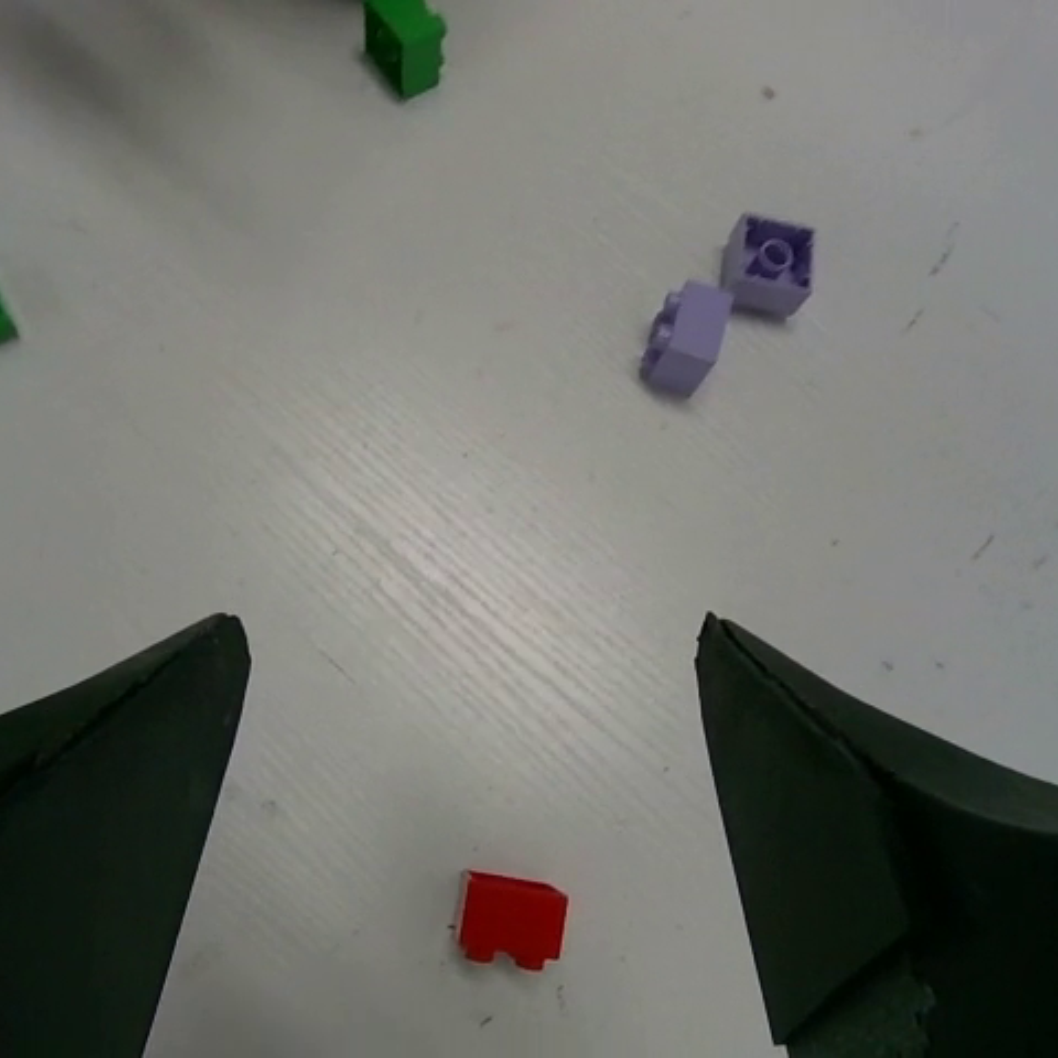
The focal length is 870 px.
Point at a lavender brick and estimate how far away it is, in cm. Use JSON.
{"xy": [686, 336], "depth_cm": 32.5}
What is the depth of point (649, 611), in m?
0.33
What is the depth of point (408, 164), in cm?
36.6
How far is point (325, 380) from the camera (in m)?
0.34
